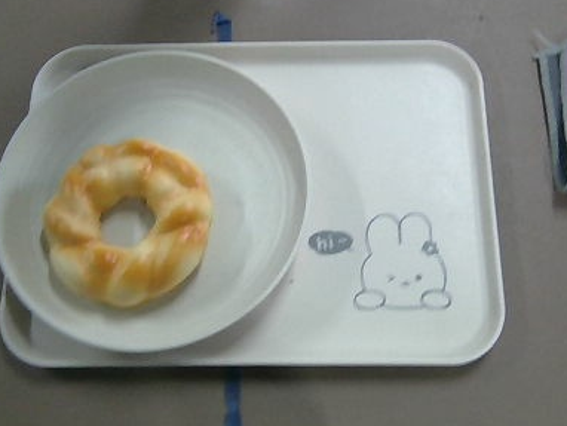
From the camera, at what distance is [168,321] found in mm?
417

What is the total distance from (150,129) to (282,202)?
0.345 ft

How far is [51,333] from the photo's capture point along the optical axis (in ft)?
1.394

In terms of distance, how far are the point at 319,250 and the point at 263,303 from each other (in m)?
0.050

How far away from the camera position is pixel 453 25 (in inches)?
19.57

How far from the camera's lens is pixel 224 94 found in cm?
46.5

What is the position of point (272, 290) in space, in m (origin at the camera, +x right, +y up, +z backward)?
(-0.007, -0.049, -0.430)

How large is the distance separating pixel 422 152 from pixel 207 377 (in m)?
0.204

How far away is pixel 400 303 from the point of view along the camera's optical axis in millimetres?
424

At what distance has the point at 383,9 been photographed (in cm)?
50.4

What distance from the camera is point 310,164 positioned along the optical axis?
1.510ft

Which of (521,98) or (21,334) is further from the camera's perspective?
(521,98)

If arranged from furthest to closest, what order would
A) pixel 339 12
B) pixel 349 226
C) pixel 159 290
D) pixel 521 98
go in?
pixel 339 12
pixel 521 98
pixel 349 226
pixel 159 290

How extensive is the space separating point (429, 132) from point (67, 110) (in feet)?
0.795

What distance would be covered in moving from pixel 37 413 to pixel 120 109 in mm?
203

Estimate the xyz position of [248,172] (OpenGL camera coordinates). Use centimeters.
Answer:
(-2.3, 2.6, -45.3)

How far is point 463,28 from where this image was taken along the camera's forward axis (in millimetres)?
496

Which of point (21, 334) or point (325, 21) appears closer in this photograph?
point (21, 334)

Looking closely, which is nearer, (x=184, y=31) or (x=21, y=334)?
(x=21, y=334)

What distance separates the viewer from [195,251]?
1.354 ft

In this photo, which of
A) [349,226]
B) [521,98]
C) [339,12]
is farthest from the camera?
[339,12]

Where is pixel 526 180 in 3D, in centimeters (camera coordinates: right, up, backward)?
(16.0, 2.2, -45.2)

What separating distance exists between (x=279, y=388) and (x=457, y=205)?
16.4 cm
